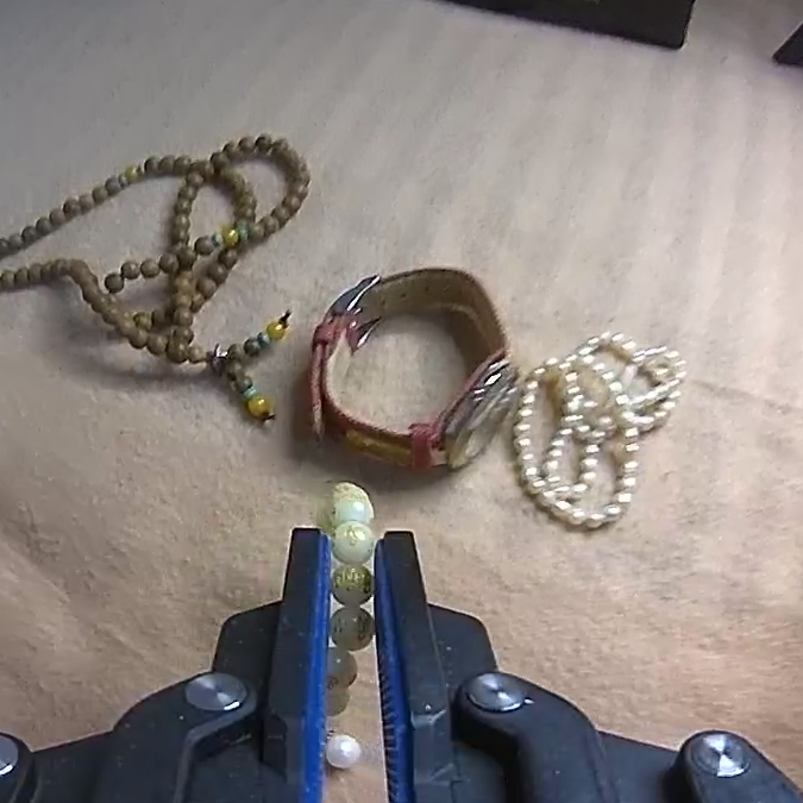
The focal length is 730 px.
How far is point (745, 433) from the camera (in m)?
0.190
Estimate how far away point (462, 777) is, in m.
0.065
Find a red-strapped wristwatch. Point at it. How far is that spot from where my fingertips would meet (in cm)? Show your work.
Where the fingertips would meet: at (345, 558), depth ≈ 12.9 cm
Red-strapped wristwatch: at (460, 431), depth ≈ 18.6 cm
Ahead = object depth − fingertip depth = 18.6 − 12.9 = 5.7 cm
Right of the fingertips ≈ 3.0 cm
Down from the fingertips ≈ -1.7 cm
Straight-line distance = √(ahead² + right² + down²) = √(5.7² + 3.0² + (-1.7)²) = 6.7 cm
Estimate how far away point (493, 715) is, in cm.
7.0
